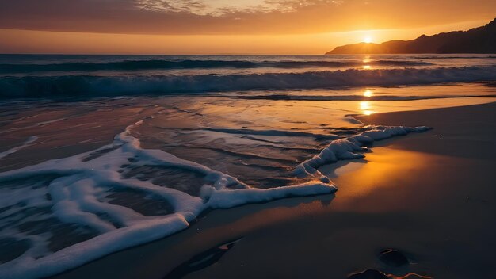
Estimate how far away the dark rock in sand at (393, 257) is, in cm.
211.1
